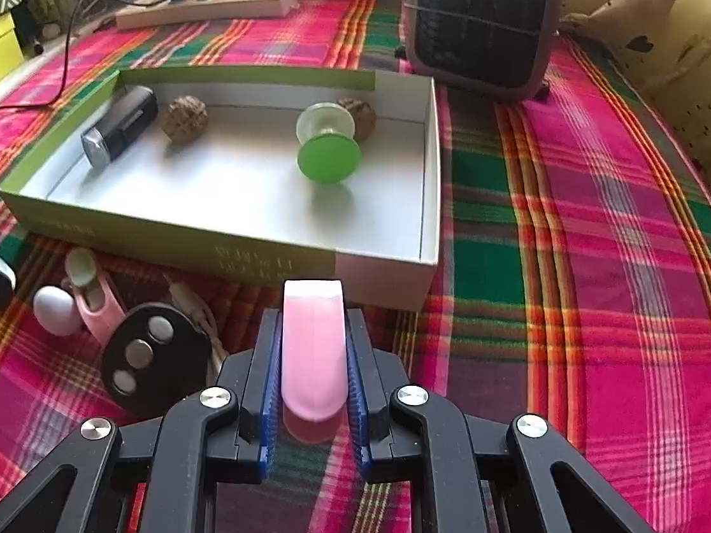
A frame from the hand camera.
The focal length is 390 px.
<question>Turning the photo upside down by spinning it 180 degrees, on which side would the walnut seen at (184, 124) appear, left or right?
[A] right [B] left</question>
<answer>A</answer>
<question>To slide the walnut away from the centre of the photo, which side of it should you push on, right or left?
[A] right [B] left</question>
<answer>A</answer>
